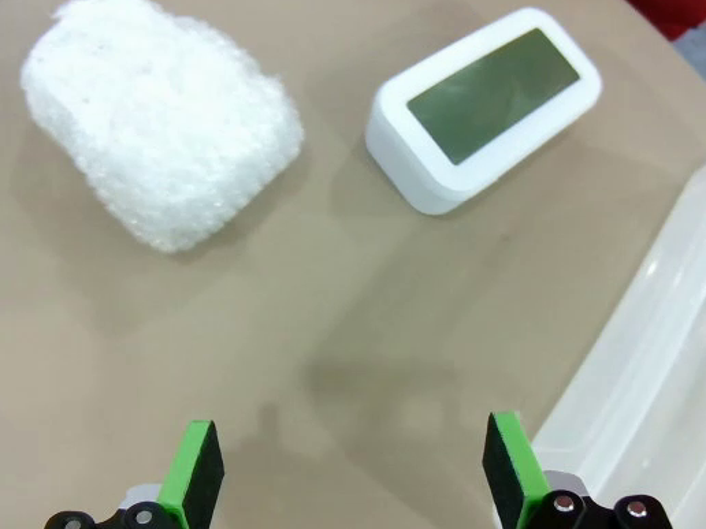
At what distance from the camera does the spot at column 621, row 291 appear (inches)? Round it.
~11 inches
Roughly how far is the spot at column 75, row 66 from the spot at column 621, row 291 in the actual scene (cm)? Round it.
~34 centimetres
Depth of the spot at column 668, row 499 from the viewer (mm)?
~267 millimetres
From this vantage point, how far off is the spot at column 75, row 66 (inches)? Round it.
~8 inches
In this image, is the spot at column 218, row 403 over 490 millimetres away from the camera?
no
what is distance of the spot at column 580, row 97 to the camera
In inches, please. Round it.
~10 inches
